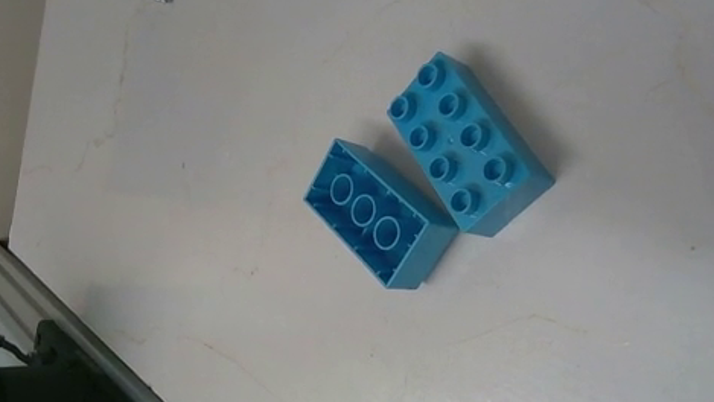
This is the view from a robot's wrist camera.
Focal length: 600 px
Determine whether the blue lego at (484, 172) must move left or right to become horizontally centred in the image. left
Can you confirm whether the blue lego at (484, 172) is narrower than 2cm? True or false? false
